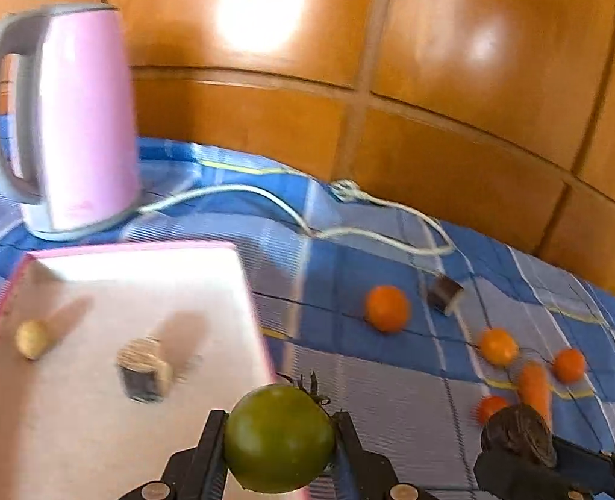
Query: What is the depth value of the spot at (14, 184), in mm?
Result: 250 mm
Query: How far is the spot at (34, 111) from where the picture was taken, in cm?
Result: 24.9 cm
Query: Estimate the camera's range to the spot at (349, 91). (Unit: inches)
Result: 19.2 in
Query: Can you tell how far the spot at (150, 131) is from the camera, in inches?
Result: 19.7 in
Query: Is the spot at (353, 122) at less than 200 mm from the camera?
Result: No
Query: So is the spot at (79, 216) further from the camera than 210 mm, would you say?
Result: Yes
